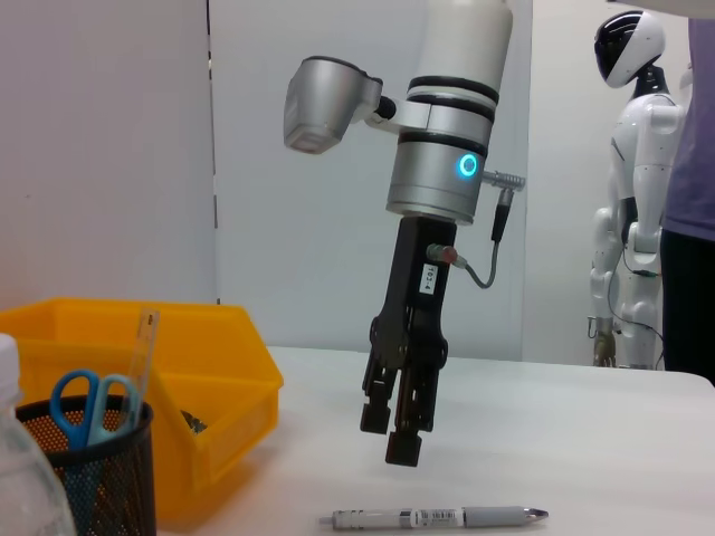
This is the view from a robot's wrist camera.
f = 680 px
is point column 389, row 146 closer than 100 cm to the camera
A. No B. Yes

B

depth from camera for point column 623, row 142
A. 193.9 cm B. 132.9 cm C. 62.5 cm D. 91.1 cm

A

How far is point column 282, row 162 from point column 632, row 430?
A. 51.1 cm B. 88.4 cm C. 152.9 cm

A

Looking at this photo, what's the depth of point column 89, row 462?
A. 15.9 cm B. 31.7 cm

B

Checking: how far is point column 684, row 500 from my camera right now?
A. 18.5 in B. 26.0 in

A

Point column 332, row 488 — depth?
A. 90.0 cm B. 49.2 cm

B

